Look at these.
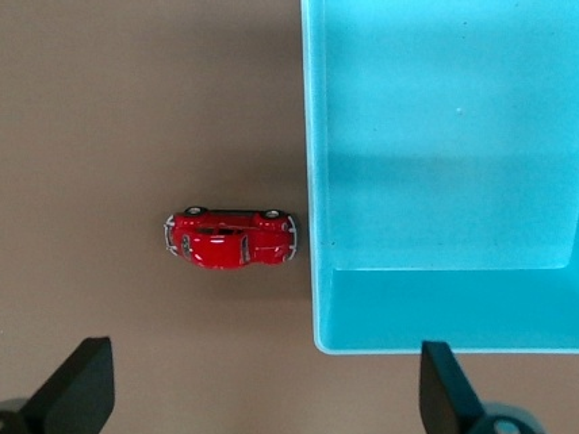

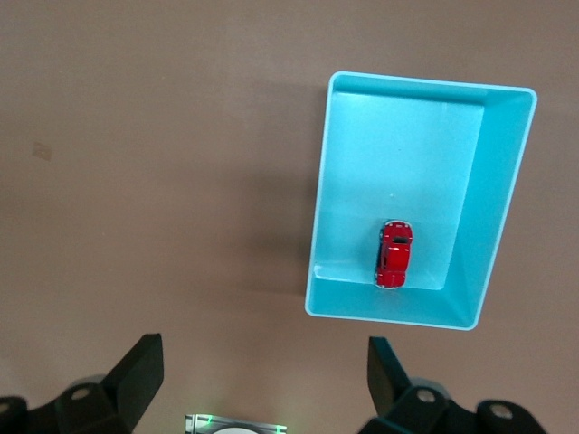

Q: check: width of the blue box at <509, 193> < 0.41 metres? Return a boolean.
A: True
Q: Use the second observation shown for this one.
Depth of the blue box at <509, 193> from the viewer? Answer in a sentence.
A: From where the picture was taken, the blue box at <509, 193> is about 0.426 metres away.
